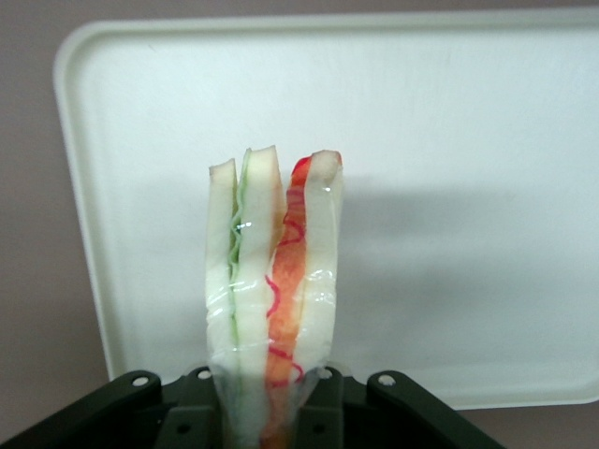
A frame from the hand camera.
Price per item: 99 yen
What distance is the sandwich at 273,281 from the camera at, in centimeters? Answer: About 11.1 cm.
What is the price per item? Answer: 99 yen
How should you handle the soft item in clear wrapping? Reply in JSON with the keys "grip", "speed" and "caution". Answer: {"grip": "light", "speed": "slow", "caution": "avoid squashing it or tearing the wrapping"}
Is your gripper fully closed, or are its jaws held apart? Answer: My gripper's jaws are partly open, held apart around an item between them.
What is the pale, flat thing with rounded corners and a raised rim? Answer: A white tray
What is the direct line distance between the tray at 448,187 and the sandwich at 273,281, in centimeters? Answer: About 17.1 cm.
